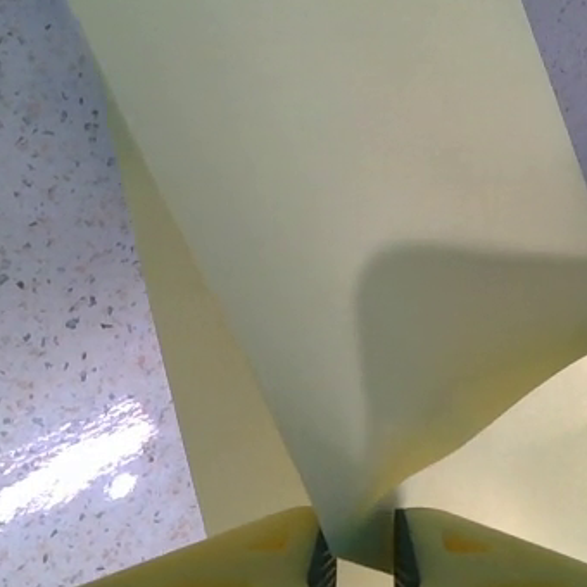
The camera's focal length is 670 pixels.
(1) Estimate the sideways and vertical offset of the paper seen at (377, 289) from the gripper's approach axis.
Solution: 0.2 cm to the right, 2.6 cm up.
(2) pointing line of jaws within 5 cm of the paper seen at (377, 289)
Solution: Yes.
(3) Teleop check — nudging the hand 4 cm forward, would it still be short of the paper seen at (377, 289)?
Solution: No.
